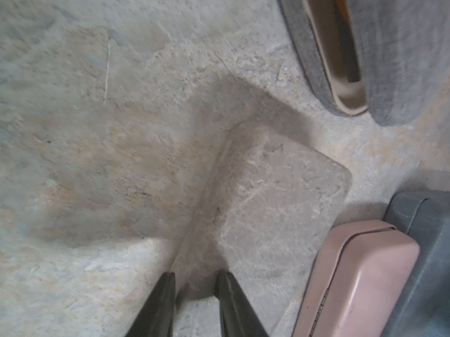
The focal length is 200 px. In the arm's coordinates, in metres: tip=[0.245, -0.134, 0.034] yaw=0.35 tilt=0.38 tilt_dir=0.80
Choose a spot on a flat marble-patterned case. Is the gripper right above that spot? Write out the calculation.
Flat marble-patterned case: at (278, 201)
Spot straight below the gripper: (198, 279)
Gap right in the image: about 0.036 m
Gap up in the image: about 0.035 m
Image right, in the arm's axes = (cos(yaw), sin(yaw)) = (cos(0.35), sin(0.35)) = (0.939, 0.343)
Image up, in the arm's axes = (-sin(yaw), cos(yaw)) = (-0.343, 0.939)
Move = gap right * image right + gap up * image up = 0.036 * (0.939, 0.343) + 0.035 * (-0.343, 0.939) = (0.022, 0.045) m
Target = tip + move = (0.245, -0.134) + (0.022, 0.045) = (0.267, -0.089) m
Length of the move = sqrt(0.022^2 + 0.045^2) = 0.050 m
Lined up (within 0.02 m)? 0.050 >= 0.02, so no
